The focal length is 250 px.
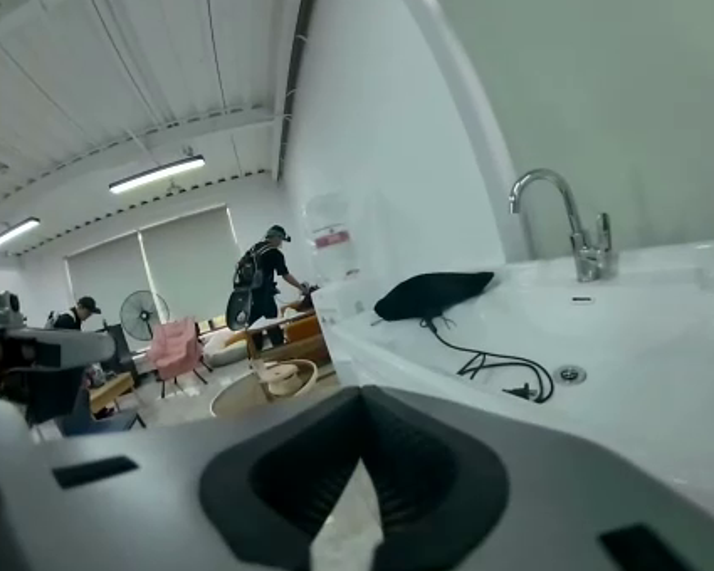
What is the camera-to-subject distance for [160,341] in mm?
2725

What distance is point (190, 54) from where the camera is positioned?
4.193 ft

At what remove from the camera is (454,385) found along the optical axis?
11.97 inches

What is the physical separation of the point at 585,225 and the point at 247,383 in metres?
1.76

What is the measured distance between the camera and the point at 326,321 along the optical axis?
1.41m

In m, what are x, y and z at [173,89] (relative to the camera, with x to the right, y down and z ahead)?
(-1.635, -1.689, 1.554)

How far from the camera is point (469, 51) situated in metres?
0.62

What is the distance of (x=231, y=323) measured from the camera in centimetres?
239.1

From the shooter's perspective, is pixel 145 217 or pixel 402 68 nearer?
pixel 402 68

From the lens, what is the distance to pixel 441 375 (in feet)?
1.11

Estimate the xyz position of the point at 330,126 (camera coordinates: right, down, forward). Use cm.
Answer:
(-18.7, -109.5, 154.7)

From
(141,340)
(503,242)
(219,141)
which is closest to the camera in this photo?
(503,242)

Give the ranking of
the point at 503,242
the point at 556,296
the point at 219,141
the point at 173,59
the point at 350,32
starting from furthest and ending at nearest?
the point at 219,141 → the point at 173,59 → the point at 350,32 → the point at 503,242 → the point at 556,296

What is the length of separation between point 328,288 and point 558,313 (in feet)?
3.47

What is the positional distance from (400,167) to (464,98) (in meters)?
0.41

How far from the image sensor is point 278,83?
1.82 m

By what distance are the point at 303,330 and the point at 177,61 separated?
2478 mm

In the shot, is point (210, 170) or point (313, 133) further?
point (210, 170)

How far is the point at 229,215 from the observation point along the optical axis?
376.8 centimetres

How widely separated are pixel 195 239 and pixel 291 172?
78.42 inches

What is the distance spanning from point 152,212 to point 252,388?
3.72 metres

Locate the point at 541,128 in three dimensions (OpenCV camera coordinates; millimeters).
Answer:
(536, -439, 550)

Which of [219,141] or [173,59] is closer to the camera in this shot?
[173,59]
